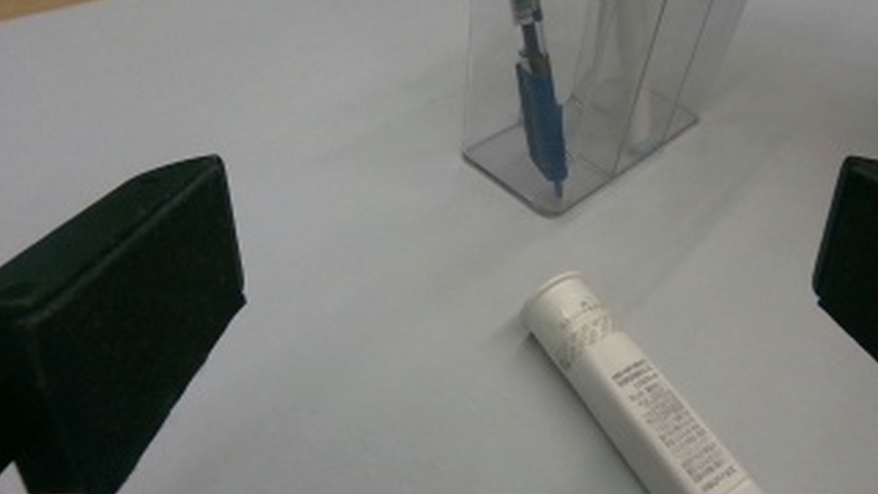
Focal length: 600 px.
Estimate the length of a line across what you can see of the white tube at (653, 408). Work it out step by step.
True size ≈ 2.2 cm
Opposite edges: (615, 441), (674, 391)
Apparent size = √((674 − 615)² + (441 − 391)²) = 77 px
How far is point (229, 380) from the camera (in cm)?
18.9
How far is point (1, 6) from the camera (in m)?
0.39
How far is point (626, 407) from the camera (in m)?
0.17
